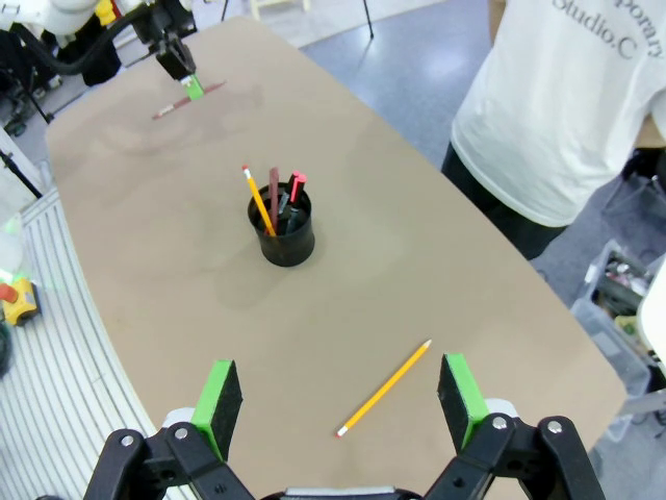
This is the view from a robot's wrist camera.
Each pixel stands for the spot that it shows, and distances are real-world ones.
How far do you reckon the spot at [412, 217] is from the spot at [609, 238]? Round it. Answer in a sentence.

A straight line from the spot at [412, 217] to the spot at [609, 238] would be 171 cm long.

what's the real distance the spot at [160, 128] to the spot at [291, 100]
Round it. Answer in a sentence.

The distance from the spot at [160, 128] to the spot at [291, 100] is 27 cm.

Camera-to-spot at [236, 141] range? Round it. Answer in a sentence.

The distance from the camera to the spot at [236, 141] is 65 cm.

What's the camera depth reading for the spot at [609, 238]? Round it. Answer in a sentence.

The estimated depth of the spot at [609, 238] from the camera is 164 cm.

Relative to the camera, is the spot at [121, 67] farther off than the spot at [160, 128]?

Yes.

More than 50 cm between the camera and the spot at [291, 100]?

Yes.

